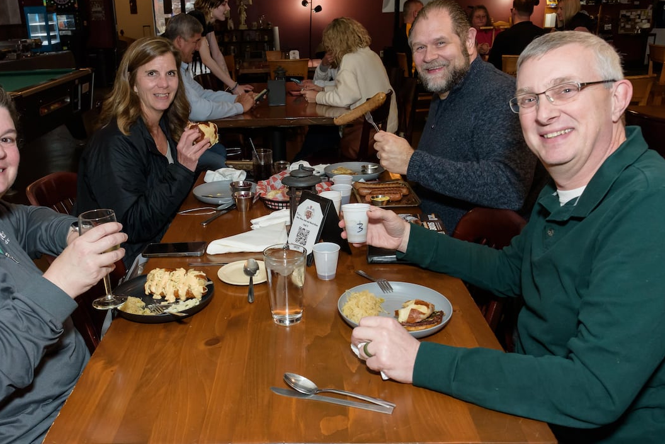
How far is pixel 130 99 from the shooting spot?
252cm

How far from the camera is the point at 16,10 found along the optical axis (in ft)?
36.4

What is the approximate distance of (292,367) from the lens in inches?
47.8

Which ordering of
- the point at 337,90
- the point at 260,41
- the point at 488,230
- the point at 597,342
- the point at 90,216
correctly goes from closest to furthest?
the point at 597,342, the point at 90,216, the point at 488,230, the point at 337,90, the point at 260,41

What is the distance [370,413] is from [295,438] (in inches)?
6.3

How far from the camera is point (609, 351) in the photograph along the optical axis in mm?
1088

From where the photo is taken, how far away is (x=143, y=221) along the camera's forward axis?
223 cm

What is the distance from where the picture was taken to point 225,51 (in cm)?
1082

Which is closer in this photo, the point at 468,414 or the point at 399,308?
the point at 468,414

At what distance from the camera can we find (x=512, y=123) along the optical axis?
226 cm

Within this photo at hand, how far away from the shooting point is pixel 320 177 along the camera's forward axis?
220cm

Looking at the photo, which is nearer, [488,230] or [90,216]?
[90,216]

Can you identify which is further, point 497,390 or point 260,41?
point 260,41

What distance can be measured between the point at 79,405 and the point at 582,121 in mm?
1204

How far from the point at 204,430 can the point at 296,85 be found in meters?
5.01

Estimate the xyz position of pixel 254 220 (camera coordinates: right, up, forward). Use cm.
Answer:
(-28, 1, 202)

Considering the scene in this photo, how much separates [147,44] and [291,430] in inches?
84.8

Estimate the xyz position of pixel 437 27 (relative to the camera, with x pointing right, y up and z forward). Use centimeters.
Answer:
(46, 86, 250)

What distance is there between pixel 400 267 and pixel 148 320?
75 centimetres

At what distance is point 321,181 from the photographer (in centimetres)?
224

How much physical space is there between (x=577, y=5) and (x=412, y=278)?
699 centimetres

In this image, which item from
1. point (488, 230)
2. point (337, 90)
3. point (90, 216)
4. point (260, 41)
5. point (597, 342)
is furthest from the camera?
point (260, 41)

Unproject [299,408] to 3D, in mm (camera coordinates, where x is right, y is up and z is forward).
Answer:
(-65, -355, 1097)
